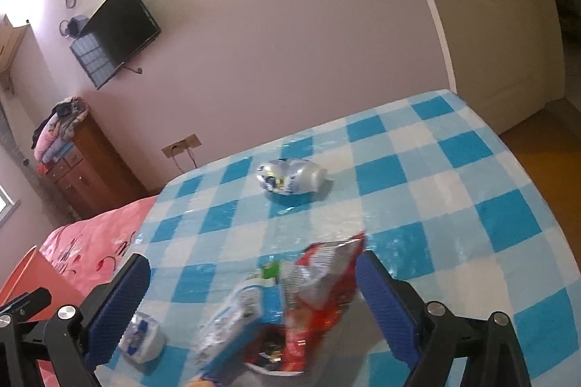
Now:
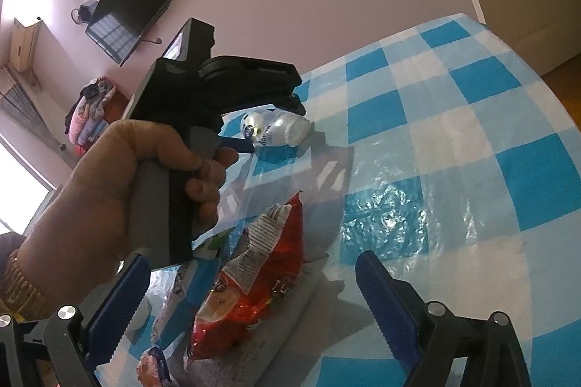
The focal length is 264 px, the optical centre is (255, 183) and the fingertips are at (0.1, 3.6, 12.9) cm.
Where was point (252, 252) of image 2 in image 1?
[325, 276]
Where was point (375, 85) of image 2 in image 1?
[377, 148]
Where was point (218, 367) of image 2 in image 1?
[286, 377]
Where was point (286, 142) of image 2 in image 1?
[313, 190]
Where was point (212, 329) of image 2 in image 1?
[303, 339]
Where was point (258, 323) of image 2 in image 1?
[330, 330]
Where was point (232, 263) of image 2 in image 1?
[305, 286]
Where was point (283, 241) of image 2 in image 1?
[348, 266]
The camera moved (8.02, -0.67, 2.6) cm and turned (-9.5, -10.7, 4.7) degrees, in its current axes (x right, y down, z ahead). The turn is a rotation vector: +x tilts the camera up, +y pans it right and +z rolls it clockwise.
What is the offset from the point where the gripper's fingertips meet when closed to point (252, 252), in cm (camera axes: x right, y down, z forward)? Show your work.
Match in image 1: (325, 276)
Lens distortion: small
Corrected for the turn = (325, 276) rotated by (9.5, 10.7, -4.7) degrees = (383, 226)
Disparity in x = 383 - 252 = 131 px
Pixels from centre = 383 - 255 = 128 px
Depth = (focal length × move right - pixels from centre × move ahead) / disparity = (264 × 8.02 - 128 × 2.6) / 131 = (2117.28 - 332.8) / 131 = 1784.48 / 131 = 13.6 cm
Right of the camera = (x - centre x) × depth / focal length = (252 - 255) × 13.6 / 264 = -0.2 cm
Down from the camera = (y - centre y) × depth / focal length = (252 - 183) × 13.6 / 264 = 3.6 cm
Offset = (right, down, depth) - fingertips = (-0.2, 3.6, 13.6) - (0.1, 3.6, 12.9) = (-0.3, 0.0, 0.7) cm
Would the fingertips close on that exact spot? maybe
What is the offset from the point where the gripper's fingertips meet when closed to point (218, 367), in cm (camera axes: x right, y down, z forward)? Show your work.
Match in image 1: (286, 377)
Lens distortion: too large to triangulate
Estimated depth ≈ 12.9 cm
Right of the camera ≈ -2.2 cm
Down from the camera ≈ 11.1 cm
Offset = (right, down, depth) - fingertips = (-2.2, 11.1, 12.9) - (0.1, 3.6, 12.9) = (-2.3, 7.5, 0.0) cm
Would the fingertips close on that exact spot? no
